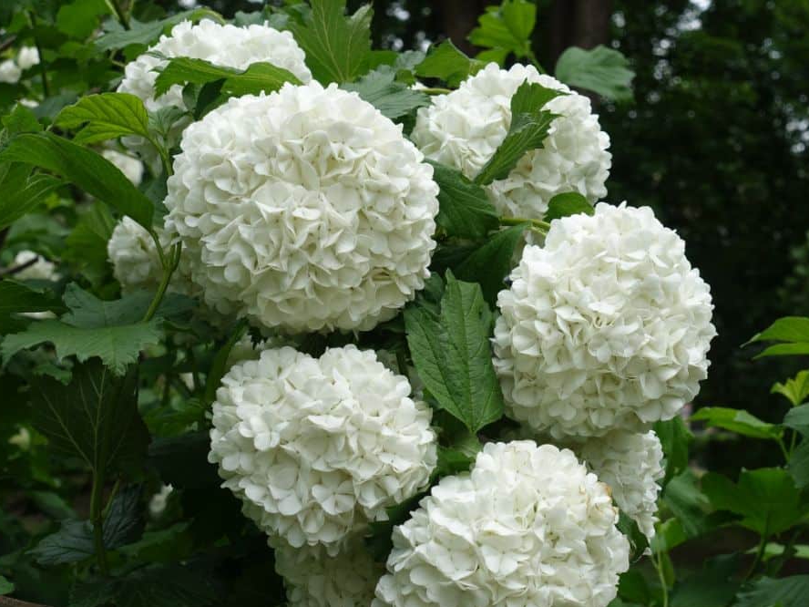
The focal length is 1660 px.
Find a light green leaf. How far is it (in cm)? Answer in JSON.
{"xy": [456, 354], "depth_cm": 66.8}
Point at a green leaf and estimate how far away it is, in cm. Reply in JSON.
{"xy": [94, 330], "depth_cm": 67.1}
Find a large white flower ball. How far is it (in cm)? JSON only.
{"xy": [303, 211], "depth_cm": 65.2}
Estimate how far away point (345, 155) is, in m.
0.660
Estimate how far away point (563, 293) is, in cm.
66.6
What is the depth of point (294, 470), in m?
0.644
